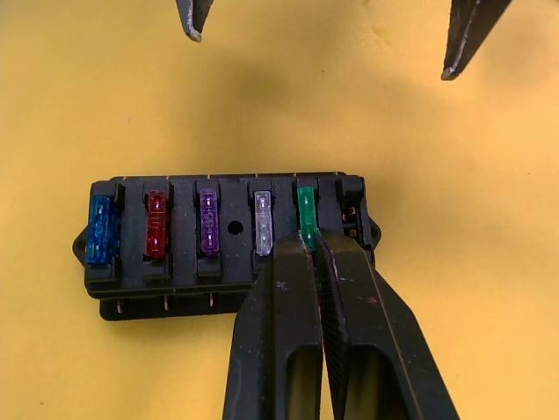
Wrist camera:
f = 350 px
Q1. Need to know the nearer one: pixel <203, 112> or pixel <333, 175>.
A1. Pixel <333, 175>.

Q2. Need to know the nearer one: pixel <338, 210> or pixel <209, 154>.
A2. Pixel <338, 210>.

Q3. Need to know the nearer one: pixel <389, 96> or pixel <199, 303>.
A3. Pixel <199, 303>.

Q4. Is pixel <59, 393> out past 80 millimeters from the camera?
A4. Yes.

